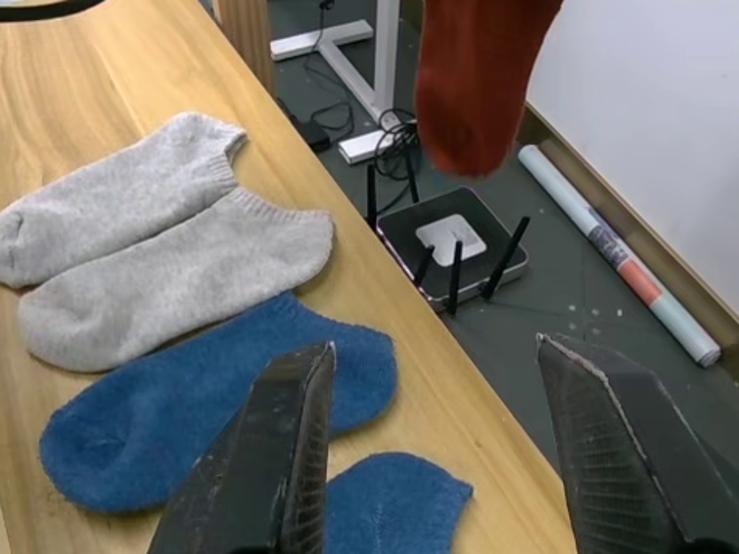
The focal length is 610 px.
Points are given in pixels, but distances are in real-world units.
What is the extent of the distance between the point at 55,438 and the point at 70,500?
33 mm

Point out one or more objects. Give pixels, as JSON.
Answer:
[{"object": "hanging rust-red sock", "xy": [469, 39]}]

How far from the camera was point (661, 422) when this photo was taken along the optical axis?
0.067 meters

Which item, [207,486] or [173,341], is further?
[173,341]

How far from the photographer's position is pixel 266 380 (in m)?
0.081

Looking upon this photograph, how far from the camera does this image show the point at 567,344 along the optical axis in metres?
0.094

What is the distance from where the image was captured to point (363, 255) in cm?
38.7

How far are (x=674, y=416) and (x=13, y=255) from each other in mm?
392

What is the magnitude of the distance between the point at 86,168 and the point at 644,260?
1095mm

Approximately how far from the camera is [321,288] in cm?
36.9

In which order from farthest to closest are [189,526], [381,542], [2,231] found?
[2,231]
[381,542]
[189,526]

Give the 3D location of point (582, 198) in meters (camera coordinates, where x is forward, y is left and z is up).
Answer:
(1.309, -0.463, 0.170)

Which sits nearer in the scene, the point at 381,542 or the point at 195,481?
the point at 195,481

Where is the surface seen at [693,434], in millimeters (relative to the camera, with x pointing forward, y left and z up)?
(67, -37, -18)

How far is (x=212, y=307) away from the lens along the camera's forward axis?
34.7 cm

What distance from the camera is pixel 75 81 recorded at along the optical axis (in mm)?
501

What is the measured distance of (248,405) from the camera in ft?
0.250

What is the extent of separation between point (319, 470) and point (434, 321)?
0.924 ft
